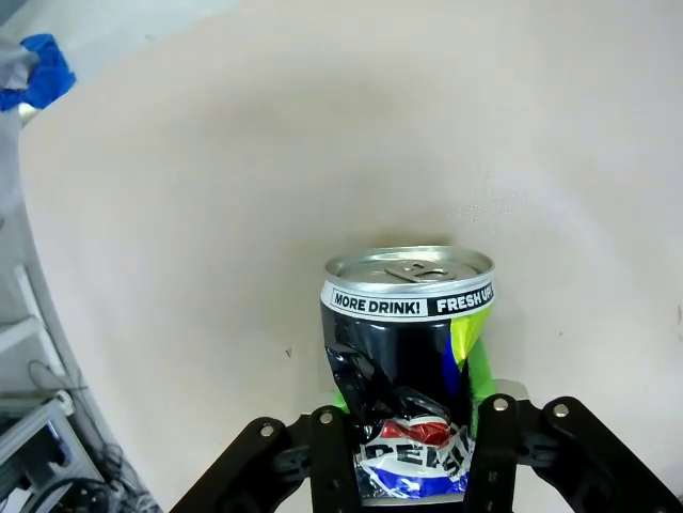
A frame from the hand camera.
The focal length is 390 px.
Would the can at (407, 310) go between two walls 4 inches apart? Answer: yes
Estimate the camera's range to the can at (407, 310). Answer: 3.9 inches from the camera.
